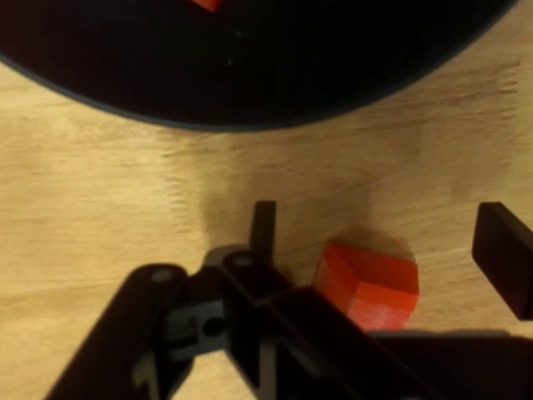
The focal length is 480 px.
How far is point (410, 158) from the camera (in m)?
0.186
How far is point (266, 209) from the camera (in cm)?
15.1
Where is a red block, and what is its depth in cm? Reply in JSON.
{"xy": [373, 294], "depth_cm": 17.2}
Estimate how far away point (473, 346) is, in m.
0.093
